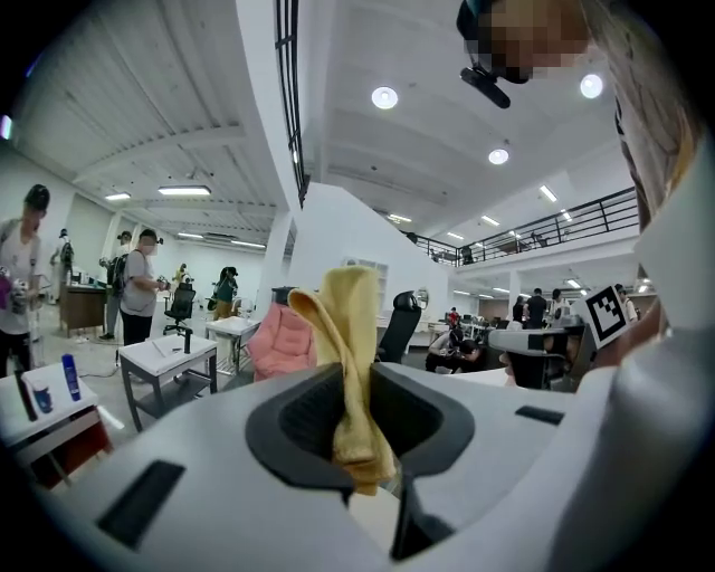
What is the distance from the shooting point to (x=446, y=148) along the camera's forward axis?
4.148 metres

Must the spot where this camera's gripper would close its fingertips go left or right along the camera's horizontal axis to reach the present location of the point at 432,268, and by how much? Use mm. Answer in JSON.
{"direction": "right", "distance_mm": 2011}

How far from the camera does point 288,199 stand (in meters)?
2.425

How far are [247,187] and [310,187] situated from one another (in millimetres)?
1714

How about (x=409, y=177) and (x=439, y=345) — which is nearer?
(x=439, y=345)

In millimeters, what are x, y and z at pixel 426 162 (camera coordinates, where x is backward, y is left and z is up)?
(-4983, -2501, 4203)

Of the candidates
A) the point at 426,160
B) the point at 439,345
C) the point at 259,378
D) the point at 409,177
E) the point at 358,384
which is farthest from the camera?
the point at 409,177

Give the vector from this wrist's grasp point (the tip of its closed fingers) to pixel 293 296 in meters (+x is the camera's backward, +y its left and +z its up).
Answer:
(-0.008, 0.053, 0.042)

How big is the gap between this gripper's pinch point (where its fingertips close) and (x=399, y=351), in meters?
1.231

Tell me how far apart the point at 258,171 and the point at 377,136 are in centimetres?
431.9

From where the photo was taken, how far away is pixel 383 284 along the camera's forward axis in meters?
3.739

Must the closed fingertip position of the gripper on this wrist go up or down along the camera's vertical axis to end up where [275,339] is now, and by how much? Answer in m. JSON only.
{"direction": "down", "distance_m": 0.509}

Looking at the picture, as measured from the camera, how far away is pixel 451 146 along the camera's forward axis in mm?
4030

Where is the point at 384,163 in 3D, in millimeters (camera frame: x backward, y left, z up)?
(-5458, -1084, 4358)

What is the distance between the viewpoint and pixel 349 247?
12.132 feet

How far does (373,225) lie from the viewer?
3914mm

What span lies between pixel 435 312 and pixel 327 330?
447.9 centimetres

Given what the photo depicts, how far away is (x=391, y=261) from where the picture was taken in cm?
386.9

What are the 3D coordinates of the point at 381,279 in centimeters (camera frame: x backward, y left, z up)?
(-375.2, -58.2, 2.3)

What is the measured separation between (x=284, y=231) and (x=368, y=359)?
2.994m

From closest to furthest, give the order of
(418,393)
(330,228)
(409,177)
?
(418,393)
(330,228)
(409,177)

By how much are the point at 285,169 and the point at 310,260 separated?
191.2 cm

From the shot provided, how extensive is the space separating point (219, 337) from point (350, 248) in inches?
114.96

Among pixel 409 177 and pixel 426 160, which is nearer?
pixel 426 160

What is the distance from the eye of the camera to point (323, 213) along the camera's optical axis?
12.140 ft

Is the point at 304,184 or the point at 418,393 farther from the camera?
the point at 304,184

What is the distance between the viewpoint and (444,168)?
4.999 m
